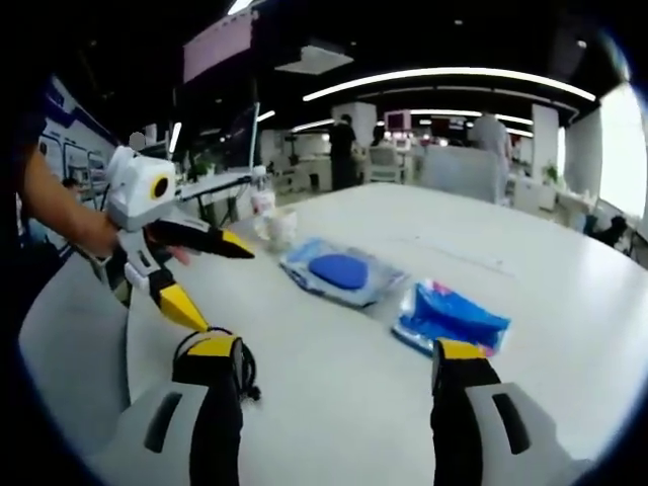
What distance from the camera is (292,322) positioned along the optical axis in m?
0.261

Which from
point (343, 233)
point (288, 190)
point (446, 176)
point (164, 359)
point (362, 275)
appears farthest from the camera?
point (288, 190)

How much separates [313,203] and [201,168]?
7.976 ft

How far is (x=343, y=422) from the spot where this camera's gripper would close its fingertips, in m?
0.098

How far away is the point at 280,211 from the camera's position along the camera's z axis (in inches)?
18.06

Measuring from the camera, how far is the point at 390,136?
10.302 feet

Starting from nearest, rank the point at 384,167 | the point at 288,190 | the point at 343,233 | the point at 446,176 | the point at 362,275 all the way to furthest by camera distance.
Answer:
the point at 362,275 < the point at 343,233 < the point at 446,176 < the point at 384,167 < the point at 288,190

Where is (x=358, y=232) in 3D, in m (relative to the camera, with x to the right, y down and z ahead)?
(0.062, -0.035, 0.515)

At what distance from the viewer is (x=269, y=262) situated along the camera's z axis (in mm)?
407

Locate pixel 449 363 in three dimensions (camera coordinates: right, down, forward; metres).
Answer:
(0.055, 0.056, 0.080)

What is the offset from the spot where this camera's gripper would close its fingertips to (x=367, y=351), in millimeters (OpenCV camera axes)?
(25, 59, 85)

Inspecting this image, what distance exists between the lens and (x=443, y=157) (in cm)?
105.5

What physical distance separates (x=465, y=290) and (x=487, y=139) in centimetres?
244.7

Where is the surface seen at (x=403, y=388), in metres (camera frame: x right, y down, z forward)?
(0.067, 0.136, 0.166)

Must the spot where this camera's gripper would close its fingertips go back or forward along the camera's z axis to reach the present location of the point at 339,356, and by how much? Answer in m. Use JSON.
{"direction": "forward", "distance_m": 0.082}

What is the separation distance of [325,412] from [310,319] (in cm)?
13.0

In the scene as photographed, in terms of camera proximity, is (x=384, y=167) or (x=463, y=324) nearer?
(x=463, y=324)

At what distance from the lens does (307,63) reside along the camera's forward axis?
7.943ft

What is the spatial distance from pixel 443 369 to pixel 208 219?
6.255ft

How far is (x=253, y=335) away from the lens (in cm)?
24.0

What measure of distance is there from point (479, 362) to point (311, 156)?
555.2cm

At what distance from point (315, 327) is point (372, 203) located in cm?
58.4

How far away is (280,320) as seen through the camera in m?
0.265

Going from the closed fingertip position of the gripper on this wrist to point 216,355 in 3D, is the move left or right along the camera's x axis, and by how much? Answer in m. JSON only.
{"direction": "left", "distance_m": 0.064}

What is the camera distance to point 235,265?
0.401m

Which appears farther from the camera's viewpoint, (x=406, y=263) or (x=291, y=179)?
(x=291, y=179)

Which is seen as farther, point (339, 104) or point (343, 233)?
point (339, 104)
